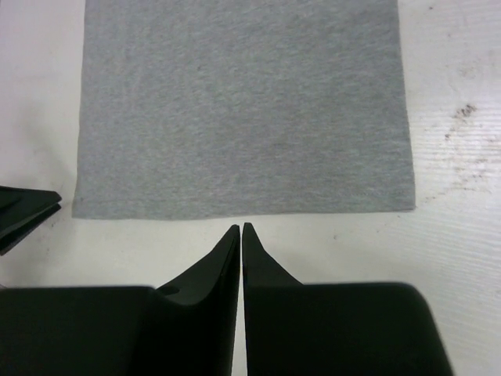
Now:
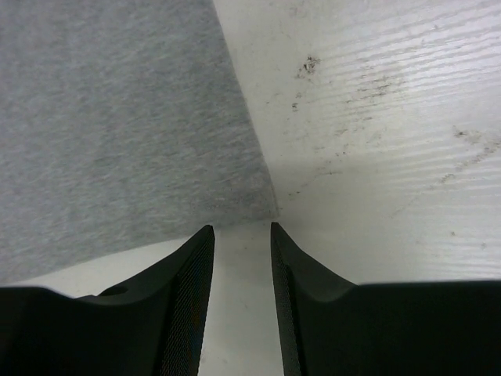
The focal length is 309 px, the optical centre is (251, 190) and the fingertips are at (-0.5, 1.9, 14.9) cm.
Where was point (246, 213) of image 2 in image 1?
[389, 203]
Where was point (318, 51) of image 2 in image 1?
[477, 102]
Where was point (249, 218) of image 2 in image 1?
[391, 207]
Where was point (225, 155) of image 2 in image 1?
[383, 159]
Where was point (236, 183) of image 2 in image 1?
[385, 181]
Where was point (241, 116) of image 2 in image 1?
[404, 134]
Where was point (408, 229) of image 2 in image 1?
out of view
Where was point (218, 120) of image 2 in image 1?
[384, 134]
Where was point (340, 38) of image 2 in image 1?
[497, 97]
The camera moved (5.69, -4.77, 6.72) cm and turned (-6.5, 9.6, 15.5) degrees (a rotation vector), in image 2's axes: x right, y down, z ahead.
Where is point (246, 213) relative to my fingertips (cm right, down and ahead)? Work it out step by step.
In image 1: (389, 203)
Lens distortion: small
Without the rotation = (389, 203) rotated by (6.5, -9.6, -15.5) degrees = (326, 140)
Disparity in x = 326 - 246 = 80 px
Pixels from centre = 326 - 251 = 75 px
Depth = (focal length · move right - pixels from centre · move ahead) / disparity = (309 · 5.69 - 75 · 6.72) / 80 = (1758.21 - 504) / 80 = 1254.21 / 80 = 15.7 cm
Right of the camera = (x - centre x) · depth / focal length = (246 - 251) · 15.7 / 309 = -0.3 cm
Down from the camera = (y - centre y) · depth / focal length = (213 - 190) · 15.7 / 309 = 1.2 cm
From the fingertips = (right, down, depth) - fingertips = (-0.3, 1.2, 15.7) - (-0.5, 1.9, 14.9) = (0.2, -0.7, 0.8) cm
Between the fingers? maybe
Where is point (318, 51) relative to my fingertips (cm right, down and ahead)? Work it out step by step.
In image 1: (477, 102)
Lens distortion: small
Without the rotation = (477, 102) rotated by (6.5, -9.6, -15.5) degrees = (381, 25)
Disparity in x = 381 - 318 = 63 px
Pixels from centre = 381 - 251 = 130 px
Depth = (focal length · move right - pixels from centre · move ahead) / disparity = (309 · 5.69 - 130 · 6.72) / 63 = (1758.21 - 873.6) / 63 = 884.61 / 63 = 14.0 cm
Right of the camera = (x - centre x) · depth / focal length = (318 - 251) · 14.0 / 309 = 3.0 cm
Down from the camera = (y - centre y) · depth / focal length = (51 - 190) · 14.0 / 309 = -6.3 cm
From the fingertips = (right, down, depth) - fingertips = (3.0, -6.3, 14.0) - (-0.5, 1.9, 14.9) = (3.5, -8.2, -0.9) cm
Between the fingers? no
